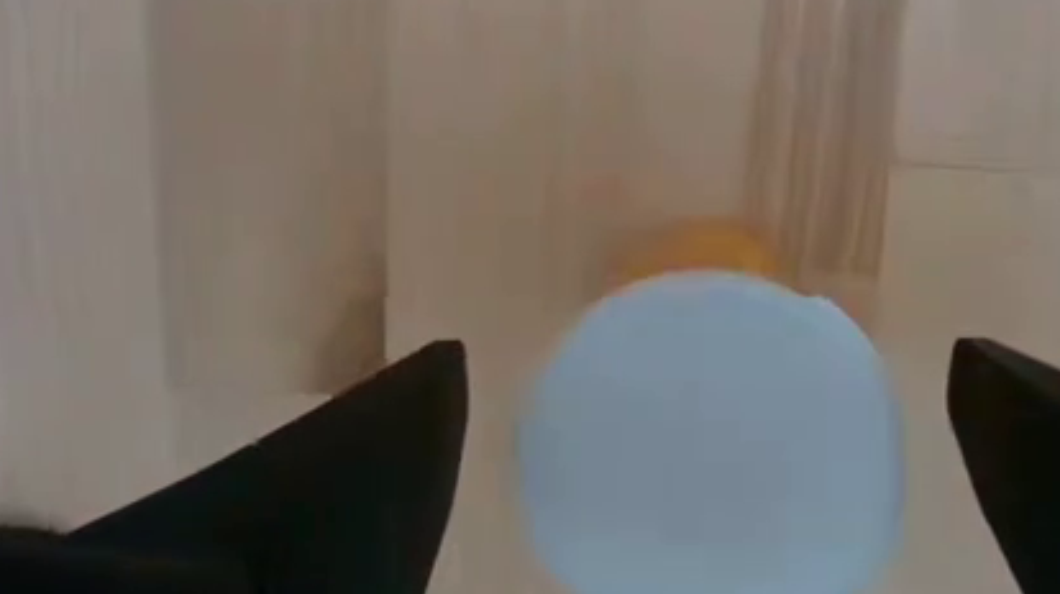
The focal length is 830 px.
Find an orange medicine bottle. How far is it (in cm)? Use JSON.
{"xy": [705, 454], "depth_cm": 9.2}
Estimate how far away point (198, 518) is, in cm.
6.1
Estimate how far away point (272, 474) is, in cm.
6.8
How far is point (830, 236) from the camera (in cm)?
15.3
